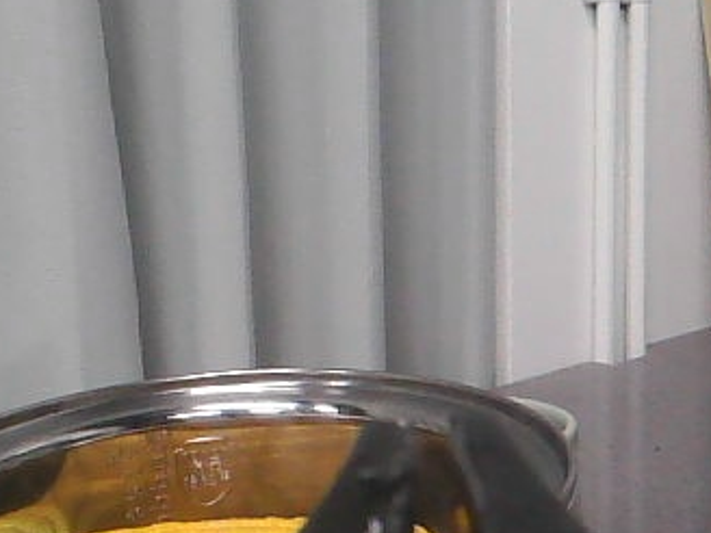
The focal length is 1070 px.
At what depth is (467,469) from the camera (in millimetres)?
112

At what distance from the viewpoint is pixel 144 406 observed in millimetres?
474

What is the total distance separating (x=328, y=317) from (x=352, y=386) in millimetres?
376

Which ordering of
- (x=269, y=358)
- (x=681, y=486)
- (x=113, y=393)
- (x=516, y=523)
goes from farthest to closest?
(x=269, y=358) → (x=681, y=486) → (x=113, y=393) → (x=516, y=523)

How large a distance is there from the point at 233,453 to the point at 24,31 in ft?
1.034

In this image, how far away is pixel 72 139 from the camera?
26.50 inches

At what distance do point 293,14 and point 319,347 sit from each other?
26.2 centimetres

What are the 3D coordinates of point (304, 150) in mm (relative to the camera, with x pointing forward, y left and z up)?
(828, 39, 90)

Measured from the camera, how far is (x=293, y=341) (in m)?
0.857

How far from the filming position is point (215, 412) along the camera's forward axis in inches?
18.95

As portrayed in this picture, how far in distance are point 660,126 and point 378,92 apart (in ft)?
1.175

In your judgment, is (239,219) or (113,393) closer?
(113,393)

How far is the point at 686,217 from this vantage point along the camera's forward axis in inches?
43.17

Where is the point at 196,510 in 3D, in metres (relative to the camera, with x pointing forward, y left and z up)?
(0.473, 0.069, -0.106)

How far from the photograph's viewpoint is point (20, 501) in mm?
430

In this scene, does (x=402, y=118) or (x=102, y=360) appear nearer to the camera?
(x=102, y=360)

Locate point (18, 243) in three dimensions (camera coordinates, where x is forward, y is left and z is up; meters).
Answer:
(0.675, 0.206, 0.014)

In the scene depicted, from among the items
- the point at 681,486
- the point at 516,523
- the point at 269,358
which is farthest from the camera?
the point at 269,358

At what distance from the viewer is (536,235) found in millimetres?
976

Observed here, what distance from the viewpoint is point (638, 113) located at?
998mm

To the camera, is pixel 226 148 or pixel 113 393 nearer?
pixel 113 393

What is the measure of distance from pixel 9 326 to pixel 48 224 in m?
0.067

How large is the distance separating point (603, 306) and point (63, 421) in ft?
2.219
